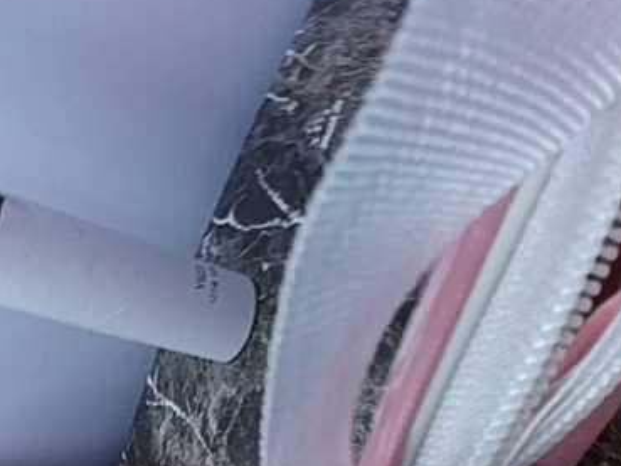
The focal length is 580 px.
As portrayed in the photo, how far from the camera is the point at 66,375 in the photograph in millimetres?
518

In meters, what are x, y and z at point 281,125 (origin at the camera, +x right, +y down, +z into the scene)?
(-0.023, -0.086, 0.454)

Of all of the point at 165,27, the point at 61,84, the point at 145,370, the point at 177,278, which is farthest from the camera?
the point at 145,370

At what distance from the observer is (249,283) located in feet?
1.31

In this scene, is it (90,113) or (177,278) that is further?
(90,113)

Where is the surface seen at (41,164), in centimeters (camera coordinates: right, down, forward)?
(-23.6, -6.4, 46.9)

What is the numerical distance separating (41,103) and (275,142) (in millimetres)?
209

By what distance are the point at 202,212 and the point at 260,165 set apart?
0.11 m

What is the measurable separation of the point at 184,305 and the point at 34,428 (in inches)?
11.52

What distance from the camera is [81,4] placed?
1.492 ft

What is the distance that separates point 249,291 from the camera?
0.39 m

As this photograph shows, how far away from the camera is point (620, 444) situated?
0.17 metres

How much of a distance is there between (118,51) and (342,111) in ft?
0.74

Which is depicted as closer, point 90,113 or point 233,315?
point 233,315

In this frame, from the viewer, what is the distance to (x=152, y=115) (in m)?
0.51

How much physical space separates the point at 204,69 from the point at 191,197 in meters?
0.12

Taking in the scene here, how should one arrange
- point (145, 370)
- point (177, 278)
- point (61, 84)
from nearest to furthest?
1. point (177, 278)
2. point (61, 84)
3. point (145, 370)

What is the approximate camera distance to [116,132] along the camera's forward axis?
0.49m

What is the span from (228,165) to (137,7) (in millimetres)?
172

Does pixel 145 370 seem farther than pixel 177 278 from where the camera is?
Yes

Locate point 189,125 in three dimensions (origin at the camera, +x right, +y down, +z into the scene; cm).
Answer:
(-11.2, -10.0, 52.1)

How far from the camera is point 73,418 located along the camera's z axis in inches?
20.90

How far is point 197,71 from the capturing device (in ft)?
1.69
